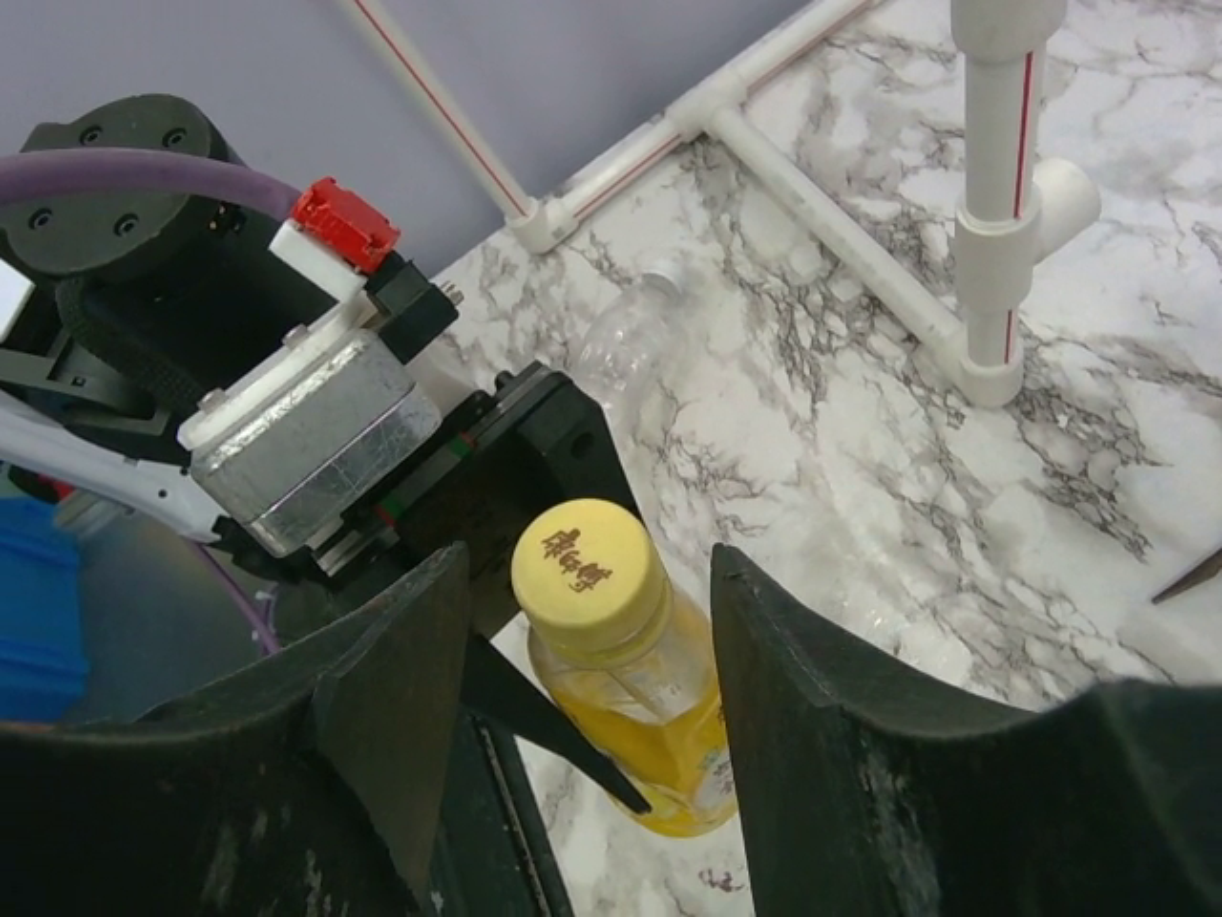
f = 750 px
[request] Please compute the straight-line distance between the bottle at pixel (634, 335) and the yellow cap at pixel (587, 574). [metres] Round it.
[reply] ~0.45 m
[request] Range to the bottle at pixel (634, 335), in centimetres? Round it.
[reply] ~58 cm
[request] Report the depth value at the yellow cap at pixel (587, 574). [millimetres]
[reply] ~147 mm
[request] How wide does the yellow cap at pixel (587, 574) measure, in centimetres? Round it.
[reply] ~3 cm
